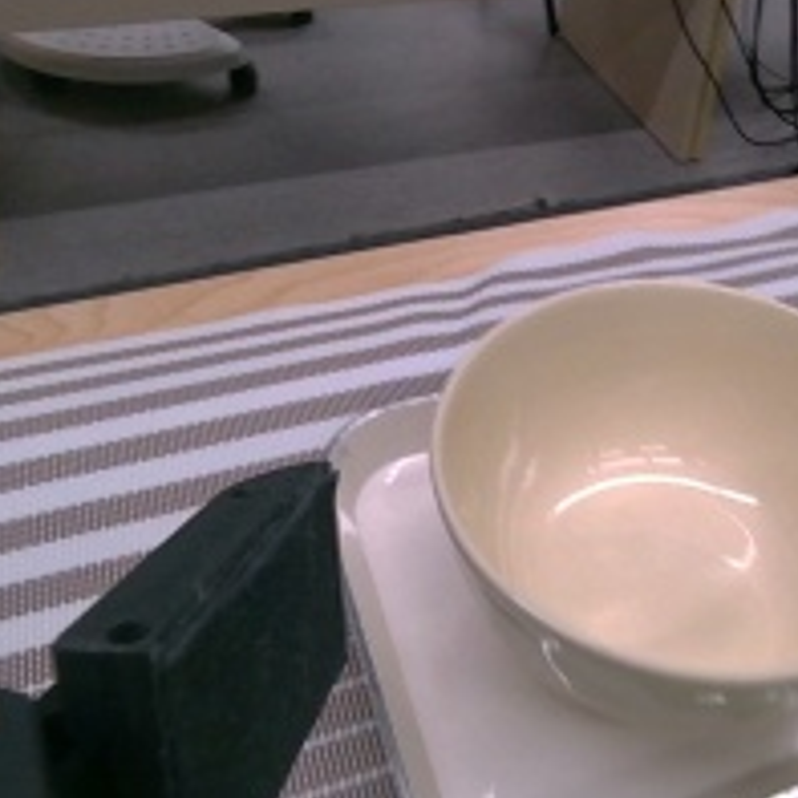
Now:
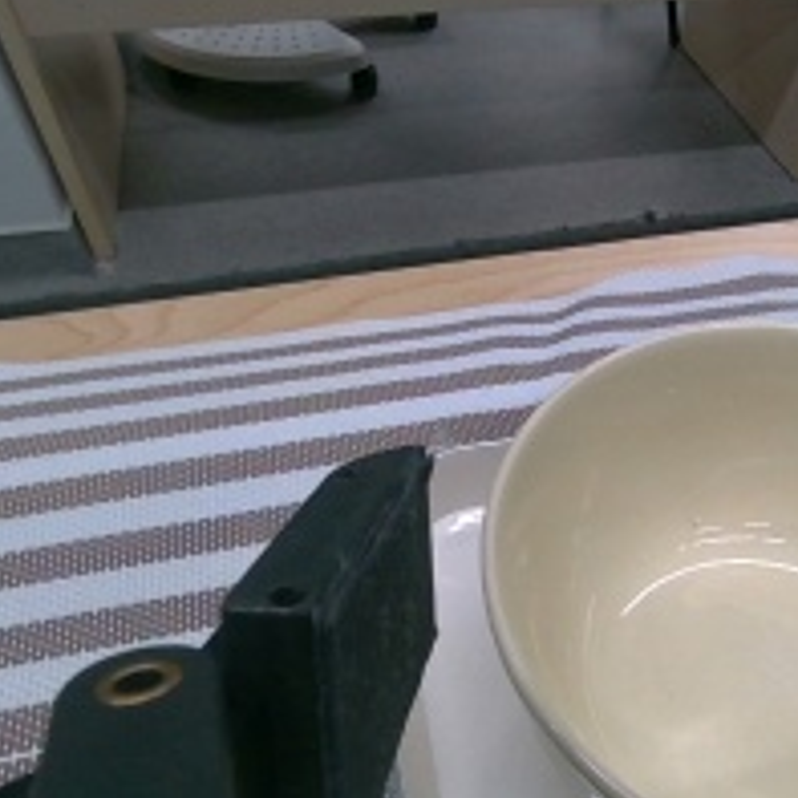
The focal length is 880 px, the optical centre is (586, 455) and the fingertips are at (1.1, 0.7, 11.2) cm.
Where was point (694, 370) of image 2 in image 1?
[595, 325]
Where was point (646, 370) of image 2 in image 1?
[551, 324]
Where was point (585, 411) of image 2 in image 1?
[503, 358]
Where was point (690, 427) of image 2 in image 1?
[591, 370]
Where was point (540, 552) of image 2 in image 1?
[479, 480]
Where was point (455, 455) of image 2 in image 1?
[388, 413]
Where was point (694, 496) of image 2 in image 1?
[599, 428]
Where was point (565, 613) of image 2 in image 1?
[502, 527]
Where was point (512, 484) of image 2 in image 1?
[448, 427]
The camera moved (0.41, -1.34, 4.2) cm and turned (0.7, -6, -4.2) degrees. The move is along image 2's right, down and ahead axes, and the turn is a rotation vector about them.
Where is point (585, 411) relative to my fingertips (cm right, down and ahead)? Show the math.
Same point in image 1: (503, 358)
Lens distortion: small
Without the rotation = (503, 358) rotated by (-0.7, 6, 4.2) degrees = (602, 367)
Disparity in y = 367 − 411 = -44 px
Pixels from centre = 367 − 455 = -88 px
Depth = (focal length × move down − pixels from centre × move ahead) / disparity = (880 × (-1.34) − (-88) × 4.2) / (-44) = (-1179.2 − (-369.6)) / (-44) = -809.6 / (-44) = 18.4 cm
Right of the camera = (x − centre x) × depth / focal length = (585 − 586) × 18.4 / 880 = 0.0 cm
Down from the camera = (y − centre y) × depth / focal length = (411 − 455) × 18.4 / 880 = -0.9 cm
Offset = (right, down, depth) − fingertips = (0.0, -0.9, 18.4) − (1.1, 0.7, 11.2) = (-1.1, -1.6, 7.2) cm
Would the fingertips close on that exact spot? no
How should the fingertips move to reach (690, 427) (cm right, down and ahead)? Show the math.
Same point in image 1: (591, 370)
Lens distortion: small
Without the rotation = (591, 370) rotated by (-0.7, 6, 4.2) degrees = (689, 384)
Disparity in y = 384 − 427 = -43 px
Pixels from centre = 384 − 455 = -71 px
Depth = (focal length × move down − pixels from centre × move ahead) / disparity = (880 × (-1.34) − (-71) × 4.2) / (-43) = (-1179.2 − (-298.2)) / (-43) = -881 / (-43) = 20.5 cm
Right of the camera = (x − centre x) × depth / focal length = (690 − 586) × 20.5 / 880 = 2.4 cm
Down from the camera = (y − centre y) × depth / focal length = (427 − 455) × 20.5 / 880 = -0.7 cm
Offset = (right, down, depth) − fingertips = (2.4, -0.7, 20.5) − (1.1, 0.7, 11.2) = (1.3, -1.4, 9.3) cm
Would the fingertips close on that exact spot? no
